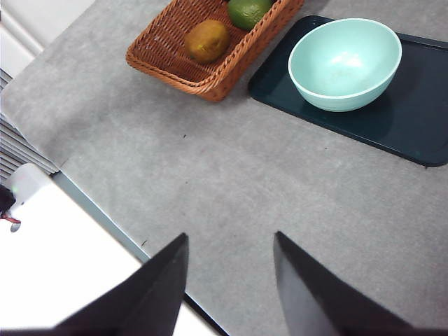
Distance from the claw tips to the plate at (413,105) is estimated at 33 cm.
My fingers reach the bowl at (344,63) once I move 15 cm right, 5 cm up and 32 cm forward.
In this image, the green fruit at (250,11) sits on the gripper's right.
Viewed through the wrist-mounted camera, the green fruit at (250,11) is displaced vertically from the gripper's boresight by 12 cm up.
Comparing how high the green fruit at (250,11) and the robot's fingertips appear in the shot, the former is higher.
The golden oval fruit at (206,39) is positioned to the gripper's left.
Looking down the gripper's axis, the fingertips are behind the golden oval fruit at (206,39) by 39 cm.
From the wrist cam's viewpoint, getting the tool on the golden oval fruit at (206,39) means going up.
